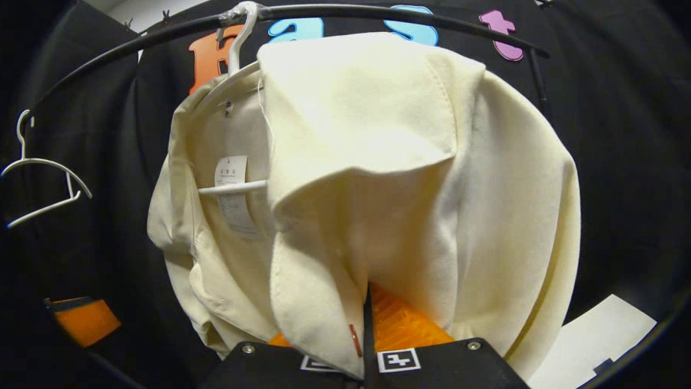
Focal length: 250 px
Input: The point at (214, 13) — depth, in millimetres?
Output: It's 635 millimetres away.
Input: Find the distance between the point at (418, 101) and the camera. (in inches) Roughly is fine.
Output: Somewhere near 4 inches.
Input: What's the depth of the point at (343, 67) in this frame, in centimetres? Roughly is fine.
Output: Depth: 10 centimetres.
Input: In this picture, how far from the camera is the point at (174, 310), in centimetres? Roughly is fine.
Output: Close to 73 centimetres.
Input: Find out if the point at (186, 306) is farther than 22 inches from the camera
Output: No.
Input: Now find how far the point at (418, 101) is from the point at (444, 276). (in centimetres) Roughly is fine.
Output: 9 centimetres
